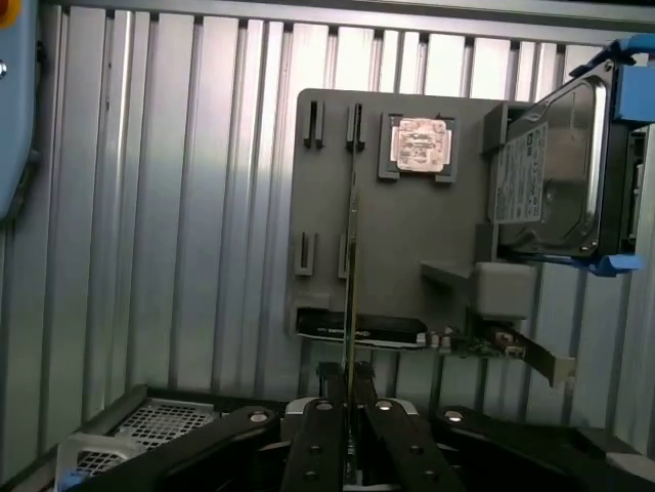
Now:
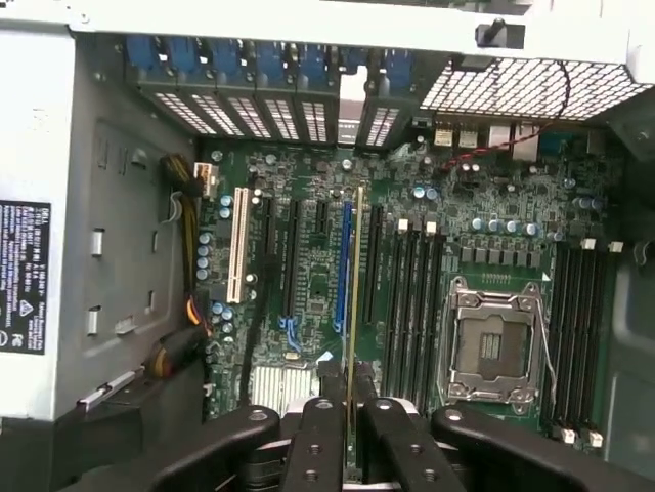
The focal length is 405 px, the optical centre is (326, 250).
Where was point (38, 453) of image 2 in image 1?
out of view
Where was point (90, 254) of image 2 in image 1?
out of view
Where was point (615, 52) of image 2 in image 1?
out of view
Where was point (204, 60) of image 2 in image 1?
out of view
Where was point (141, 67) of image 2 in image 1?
out of view
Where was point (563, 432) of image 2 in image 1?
out of view
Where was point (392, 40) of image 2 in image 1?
out of view
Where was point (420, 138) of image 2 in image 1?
hidden
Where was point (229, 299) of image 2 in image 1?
out of view
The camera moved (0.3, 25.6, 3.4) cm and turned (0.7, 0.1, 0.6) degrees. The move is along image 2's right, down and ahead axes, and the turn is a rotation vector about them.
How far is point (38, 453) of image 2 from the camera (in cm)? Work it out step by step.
In image 1: out of view, so can't triangulate
Estimated depth ≈ 16.9 cm
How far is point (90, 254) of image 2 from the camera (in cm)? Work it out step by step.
In image 1: out of view, so can't triangulate
Estimated depth ≈ 19.0 cm
